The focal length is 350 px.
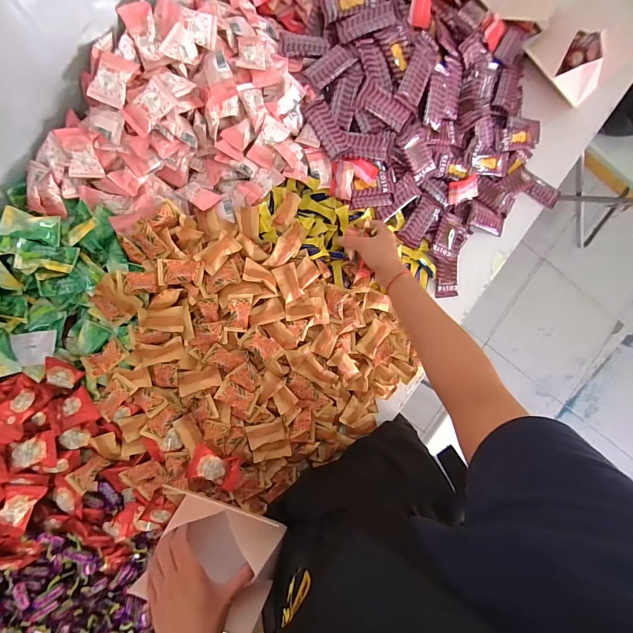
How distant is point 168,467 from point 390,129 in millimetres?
664

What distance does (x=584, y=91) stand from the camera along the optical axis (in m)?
0.727

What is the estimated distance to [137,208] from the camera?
51.1 cm

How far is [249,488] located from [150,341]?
298 millimetres

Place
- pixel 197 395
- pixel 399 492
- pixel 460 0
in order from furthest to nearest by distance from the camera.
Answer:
pixel 460 0 > pixel 197 395 > pixel 399 492

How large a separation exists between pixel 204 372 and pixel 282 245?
0.238 m

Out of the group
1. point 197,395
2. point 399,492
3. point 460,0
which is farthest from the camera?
point 460,0

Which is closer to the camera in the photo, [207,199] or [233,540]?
[233,540]

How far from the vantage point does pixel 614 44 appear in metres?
0.723

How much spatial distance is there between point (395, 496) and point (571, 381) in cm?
158.7

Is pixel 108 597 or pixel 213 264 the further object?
pixel 108 597

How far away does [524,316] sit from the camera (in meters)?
1.609

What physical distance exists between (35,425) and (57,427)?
32 mm

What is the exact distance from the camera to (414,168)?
1.985ft

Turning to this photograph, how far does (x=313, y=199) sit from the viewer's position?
0.602 m

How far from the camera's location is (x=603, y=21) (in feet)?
2.306

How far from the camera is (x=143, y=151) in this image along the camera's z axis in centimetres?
49.1

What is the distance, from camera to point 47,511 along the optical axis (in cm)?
57.8

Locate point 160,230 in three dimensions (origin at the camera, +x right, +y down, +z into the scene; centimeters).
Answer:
(-23.1, -12.7, 51.6)

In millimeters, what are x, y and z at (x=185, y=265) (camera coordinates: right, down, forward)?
(-193, -75, 511)

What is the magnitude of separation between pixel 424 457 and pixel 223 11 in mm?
736

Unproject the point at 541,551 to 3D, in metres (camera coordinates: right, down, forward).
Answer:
(0.112, 0.116, 0.172)

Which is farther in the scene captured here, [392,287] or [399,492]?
[392,287]
